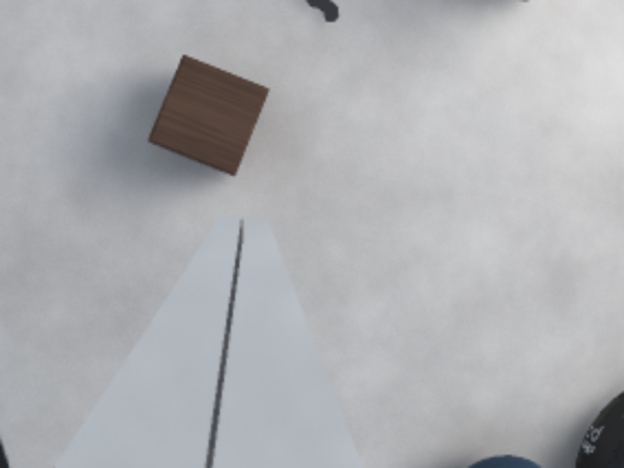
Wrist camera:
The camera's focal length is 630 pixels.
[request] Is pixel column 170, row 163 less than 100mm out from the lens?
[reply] no
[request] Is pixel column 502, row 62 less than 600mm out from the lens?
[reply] yes
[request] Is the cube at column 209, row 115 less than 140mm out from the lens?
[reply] no
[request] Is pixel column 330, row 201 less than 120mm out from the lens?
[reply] no
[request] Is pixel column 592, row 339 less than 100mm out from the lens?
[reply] no
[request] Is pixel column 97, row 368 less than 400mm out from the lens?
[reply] yes
